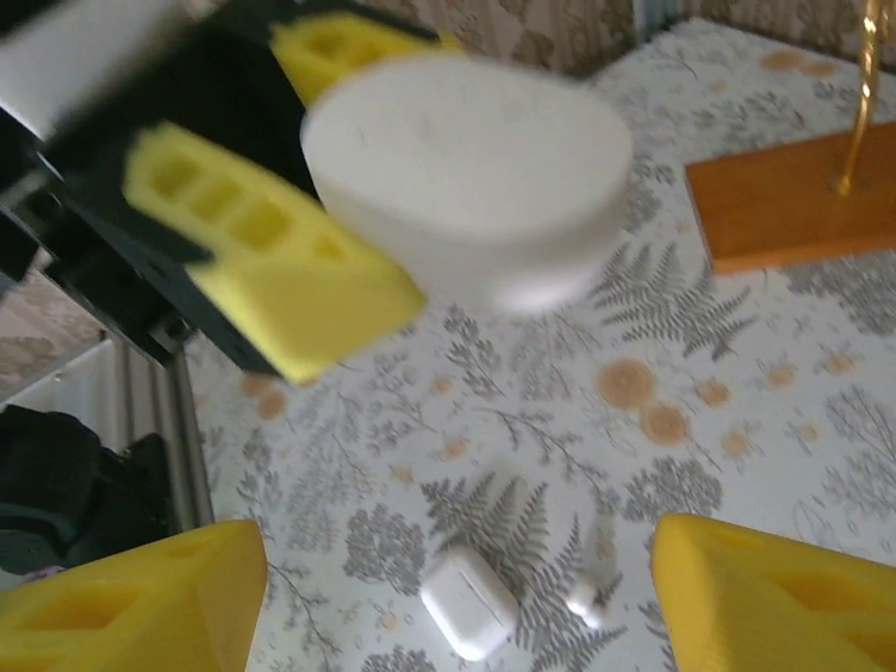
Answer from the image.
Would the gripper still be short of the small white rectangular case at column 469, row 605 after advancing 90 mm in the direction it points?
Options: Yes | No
Yes
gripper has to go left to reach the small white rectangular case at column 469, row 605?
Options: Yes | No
No
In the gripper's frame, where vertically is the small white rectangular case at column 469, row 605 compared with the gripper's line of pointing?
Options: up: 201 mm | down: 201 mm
down: 201 mm
